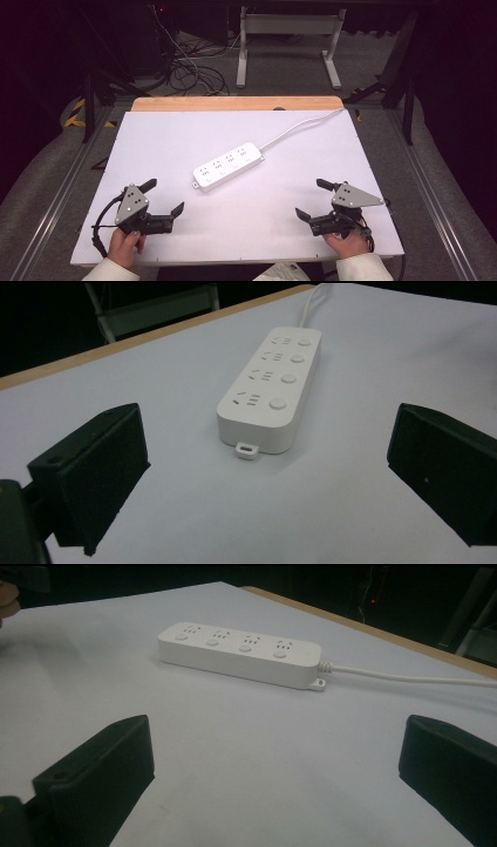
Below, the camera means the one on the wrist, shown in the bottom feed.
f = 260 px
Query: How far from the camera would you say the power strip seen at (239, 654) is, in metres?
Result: The power strip seen at (239, 654) sits about 0.293 m away.
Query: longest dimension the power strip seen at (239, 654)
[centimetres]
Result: Roughly 19.2 cm at its longest.
